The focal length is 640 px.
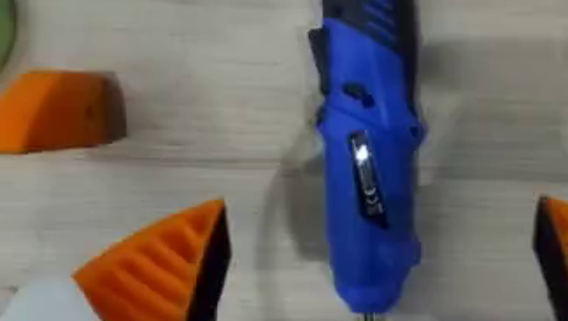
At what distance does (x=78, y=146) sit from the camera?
33.8 centimetres

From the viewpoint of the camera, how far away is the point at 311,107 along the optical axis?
0.36 metres

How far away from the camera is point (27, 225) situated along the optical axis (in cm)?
39.0

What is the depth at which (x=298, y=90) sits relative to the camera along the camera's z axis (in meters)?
0.36

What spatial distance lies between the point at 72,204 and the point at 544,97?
10.76 inches

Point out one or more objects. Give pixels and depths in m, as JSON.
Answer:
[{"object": "screwdriver", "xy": [365, 123], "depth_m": 0.316}]

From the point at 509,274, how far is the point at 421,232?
56mm

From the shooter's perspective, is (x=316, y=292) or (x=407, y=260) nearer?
(x=407, y=260)

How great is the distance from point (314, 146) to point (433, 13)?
99 mm

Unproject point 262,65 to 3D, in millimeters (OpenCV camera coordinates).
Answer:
(-11, -53, 364)

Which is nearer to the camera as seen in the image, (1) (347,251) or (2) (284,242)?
(1) (347,251)

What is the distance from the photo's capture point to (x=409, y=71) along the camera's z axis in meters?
0.32

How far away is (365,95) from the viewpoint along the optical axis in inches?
12.46

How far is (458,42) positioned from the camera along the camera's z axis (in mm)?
346

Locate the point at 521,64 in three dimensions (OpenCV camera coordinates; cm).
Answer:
(13.1, -5.4, 34.2)

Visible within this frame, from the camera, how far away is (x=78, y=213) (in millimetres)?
385

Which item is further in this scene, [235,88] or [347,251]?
[235,88]

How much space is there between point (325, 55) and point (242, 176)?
8.7 cm
